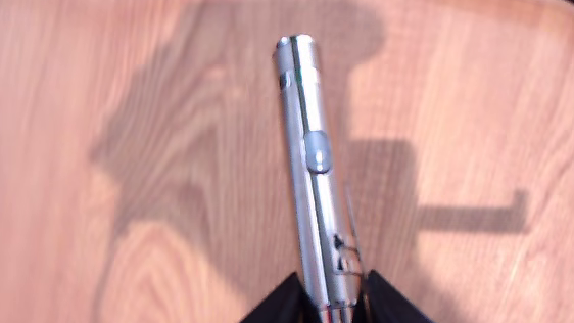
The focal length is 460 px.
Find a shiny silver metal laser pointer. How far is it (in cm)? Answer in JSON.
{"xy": [327, 235], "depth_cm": 11.8}
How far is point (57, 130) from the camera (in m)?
0.247
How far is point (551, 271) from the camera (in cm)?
20.3
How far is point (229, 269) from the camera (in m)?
0.232
